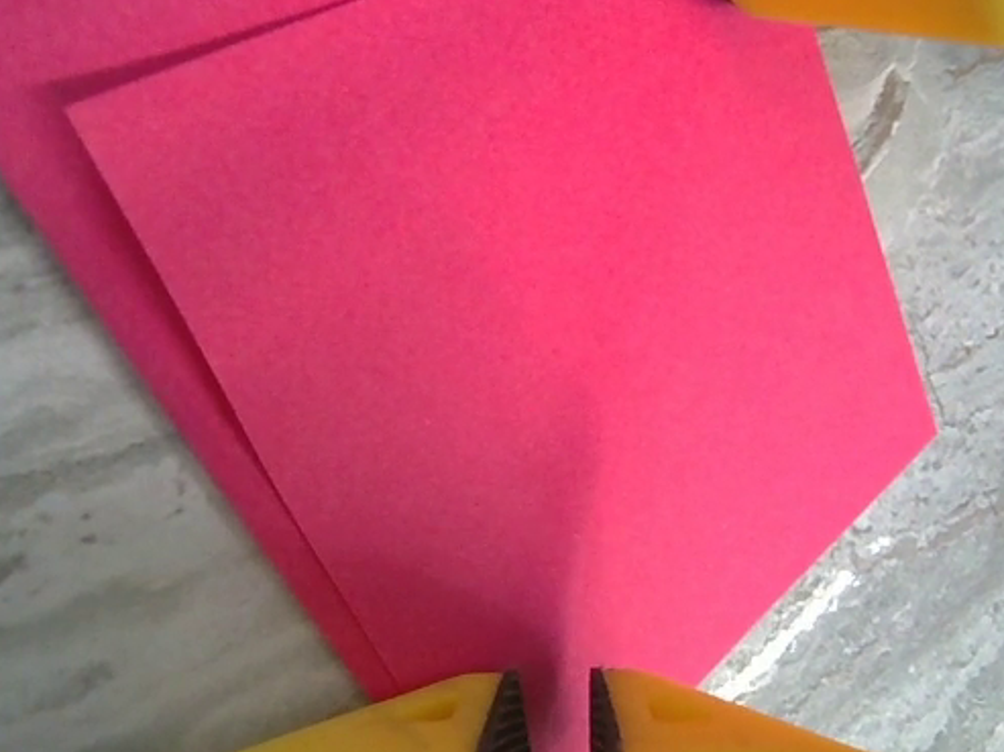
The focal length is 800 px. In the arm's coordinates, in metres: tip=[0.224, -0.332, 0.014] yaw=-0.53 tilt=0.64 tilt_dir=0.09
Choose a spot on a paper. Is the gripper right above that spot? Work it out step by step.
Paper: at (508, 233)
Spot straight below the gripper: (536, 704)
Error right in the picture ≈ -0.005 m
Error up in the picture ≈ 0.055 m
Picture right, in the arm's axes = (cos(yaw), sin(yaw)) = (cos(-0.53), sin(-0.53)) = (0.863, -0.506)
Picture up, in the arm's axes = (-sin(yaw), cos(yaw)) = (0.506, 0.863)
Move = error right × picture right + error up × picture up = -0.005 × (0.863, -0.506) + 0.055 × (0.506, 0.863) = (0.024, 0.050) m
Goal = tip + move = (0.224, -0.332) + (0.024, 0.050) = (0.248, -0.282) m
Length of the move = √(0.024² + 0.050²) = 0.055 m
Lined up (within 0.02 m)? 0.055 ≥ 0.02, so no
